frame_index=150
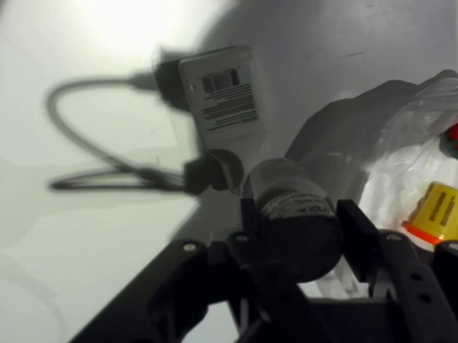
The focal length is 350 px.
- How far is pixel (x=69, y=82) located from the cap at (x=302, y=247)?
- ~224 millimetres
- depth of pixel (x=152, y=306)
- ~91 millimetres
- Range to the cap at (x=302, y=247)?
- ~159 millimetres
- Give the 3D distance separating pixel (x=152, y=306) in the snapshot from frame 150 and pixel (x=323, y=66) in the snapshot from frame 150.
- ~263 millimetres
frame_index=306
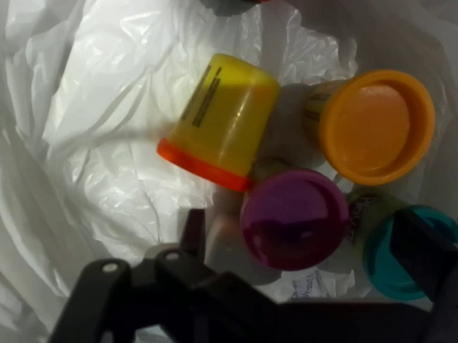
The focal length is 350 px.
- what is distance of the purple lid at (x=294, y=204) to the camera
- ~165 millimetres
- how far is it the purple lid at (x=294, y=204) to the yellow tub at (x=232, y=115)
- ~51 millimetres
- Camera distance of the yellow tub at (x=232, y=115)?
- ~162 millimetres
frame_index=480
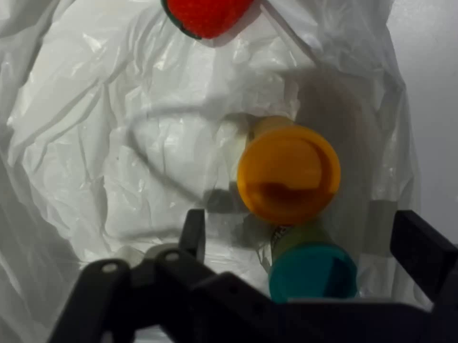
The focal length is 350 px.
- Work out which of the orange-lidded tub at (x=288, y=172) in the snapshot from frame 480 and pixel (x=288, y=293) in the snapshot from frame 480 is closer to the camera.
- The orange-lidded tub at (x=288, y=172) in the snapshot from frame 480
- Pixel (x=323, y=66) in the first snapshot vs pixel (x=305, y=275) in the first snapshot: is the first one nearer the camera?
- No
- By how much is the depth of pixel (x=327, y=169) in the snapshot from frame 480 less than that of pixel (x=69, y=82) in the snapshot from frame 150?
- 101 millimetres
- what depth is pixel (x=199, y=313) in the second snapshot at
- ~94 millimetres
